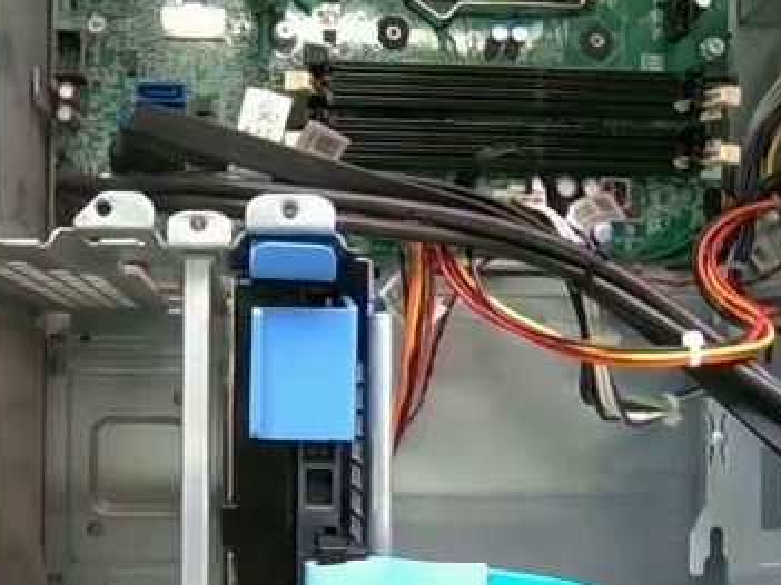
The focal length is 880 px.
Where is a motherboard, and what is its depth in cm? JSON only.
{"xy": [419, 5], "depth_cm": 31.4}
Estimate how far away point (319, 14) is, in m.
0.314
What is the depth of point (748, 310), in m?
0.261
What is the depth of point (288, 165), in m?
0.243
